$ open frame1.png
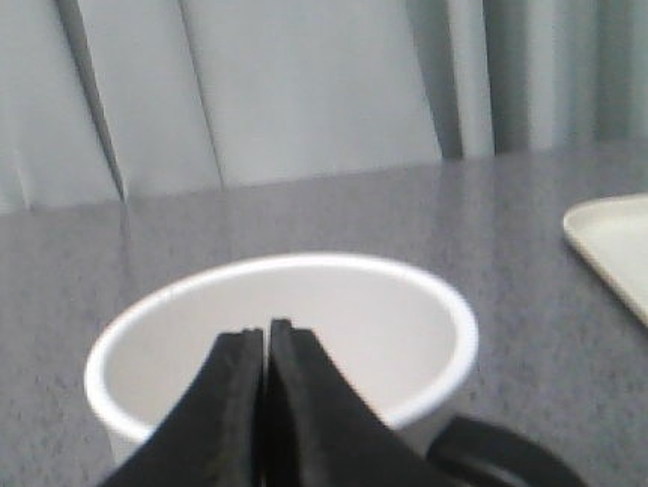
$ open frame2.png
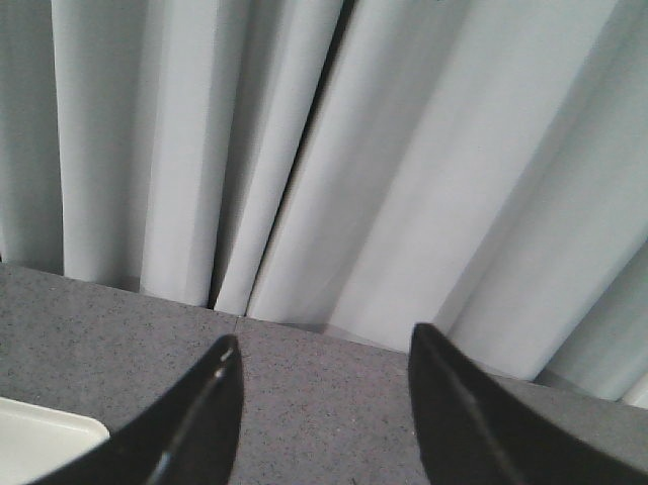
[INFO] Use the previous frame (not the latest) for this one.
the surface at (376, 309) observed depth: 8.5 in
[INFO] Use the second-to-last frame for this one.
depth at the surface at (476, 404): 11.9 in
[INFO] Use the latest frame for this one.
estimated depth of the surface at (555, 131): 19.4 in
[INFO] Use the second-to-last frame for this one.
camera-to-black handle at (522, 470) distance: 5.9 in
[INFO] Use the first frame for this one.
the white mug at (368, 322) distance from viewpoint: 8.6 in
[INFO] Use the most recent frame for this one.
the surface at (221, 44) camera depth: 18.1 in
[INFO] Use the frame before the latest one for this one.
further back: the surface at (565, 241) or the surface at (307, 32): The surface at (307, 32)
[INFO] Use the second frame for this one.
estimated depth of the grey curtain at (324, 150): 20.3 in
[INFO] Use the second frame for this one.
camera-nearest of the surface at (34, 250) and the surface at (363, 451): The surface at (363, 451)
